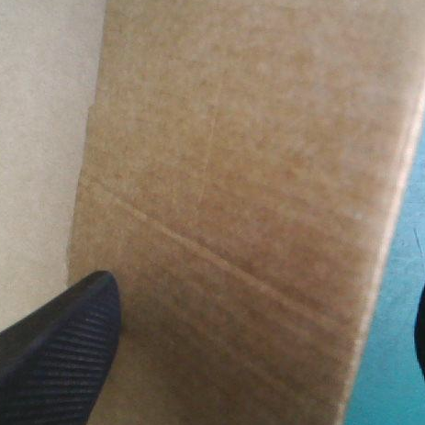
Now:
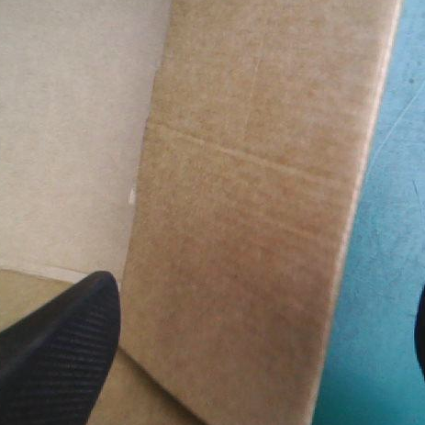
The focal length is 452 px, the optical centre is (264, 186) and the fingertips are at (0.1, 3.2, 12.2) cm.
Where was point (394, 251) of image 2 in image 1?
[390, 314]
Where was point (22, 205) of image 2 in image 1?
out of view
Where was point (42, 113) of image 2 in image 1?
out of view
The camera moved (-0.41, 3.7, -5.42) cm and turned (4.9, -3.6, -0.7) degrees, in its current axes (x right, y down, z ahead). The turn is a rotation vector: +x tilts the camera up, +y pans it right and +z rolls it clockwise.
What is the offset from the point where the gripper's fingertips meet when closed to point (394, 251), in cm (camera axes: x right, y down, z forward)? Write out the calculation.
Same point in image 1: (390, 314)
Lens distortion: small
With the camera's turn undone = (390, 314) rotated by (-4.9, 3.6, 0.7) degrees = (423, 362)
Disparity in y = 362 - 251 = 111 px
Pixels from centre = 362 - 186 = 176 px
Depth = (focal length * move down - pixels from centre * move ahead) / disparity = (452 * 3.7 - 176 * (-5.42)) / 111 = (1672.4 - (-953.92)) / 111 = 2626.32 / 111 = 23.7 cm
Right of the camera = (x - centre x) * depth / focal length = (394 - 264) * 23.7 / 452 = 6.8 cm
Down from the camera = (y - centre y) * depth / focal length = (251 - 186) * 23.7 / 452 = 3.4 cm
From the fingertips = (right, down, depth) - fingertips = (6.8, 3.4, 23.7) - (0.1, 3.2, 12.2) = (6.7, 0.2, 11.5) cm
Would the fingertips close on that exact spot? no
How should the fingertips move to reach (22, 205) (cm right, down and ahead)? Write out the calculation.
Same point in image 1: out of view, so can't triangulate
Depth by eye ~ 24.7 cm
Right of the camera ~ -13.0 cm
Down from the camera ~ 1.0 cm
From the fingertips = (right, down, depth) - fingertips = (-13.0, 1.0, 24.7) - (0.1, 3.2, 12.2) = (-13.1, -2.2, 12.5) cm
Would the fingertips close on that exact spot? no
